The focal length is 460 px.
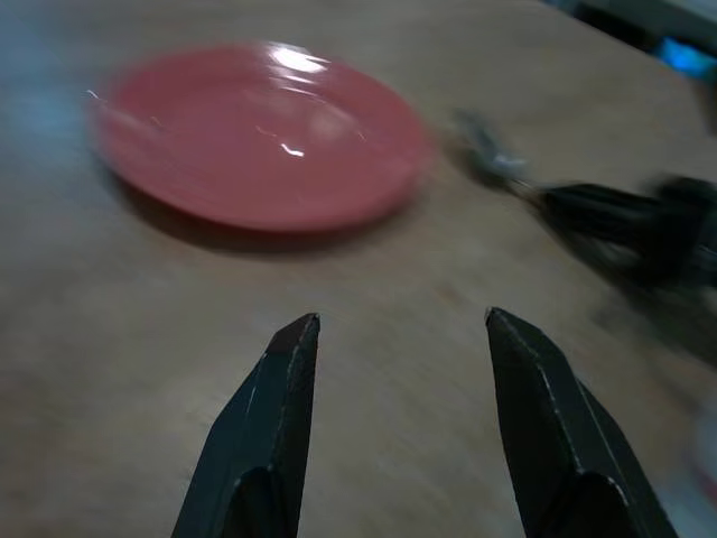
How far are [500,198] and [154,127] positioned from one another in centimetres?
22.2

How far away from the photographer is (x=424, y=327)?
0.218m

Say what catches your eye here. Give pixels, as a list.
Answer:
- plate (251, 128)

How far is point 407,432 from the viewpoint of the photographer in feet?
0.580

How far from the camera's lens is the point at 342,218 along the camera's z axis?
0.246 metres

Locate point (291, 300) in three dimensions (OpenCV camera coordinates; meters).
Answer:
(-0.033, 0.015, 0.214)

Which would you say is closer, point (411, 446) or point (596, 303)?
point (411, 446)

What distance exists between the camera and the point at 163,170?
24.4 cm

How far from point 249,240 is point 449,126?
0.202 meters

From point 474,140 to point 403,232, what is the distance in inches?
4.88

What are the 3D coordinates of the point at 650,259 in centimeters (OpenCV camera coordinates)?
(17.4, -0.5, 27.4)

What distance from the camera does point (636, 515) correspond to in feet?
0.194

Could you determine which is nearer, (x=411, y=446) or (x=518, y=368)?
(x=518, y=368)

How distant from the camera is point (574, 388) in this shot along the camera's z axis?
0.250 feet

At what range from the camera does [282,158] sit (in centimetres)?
28.3

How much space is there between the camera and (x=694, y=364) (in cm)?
23.7

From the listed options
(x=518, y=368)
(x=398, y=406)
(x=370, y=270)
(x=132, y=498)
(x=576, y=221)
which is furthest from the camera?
(x=576, y=221)

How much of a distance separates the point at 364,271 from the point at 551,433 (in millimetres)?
169
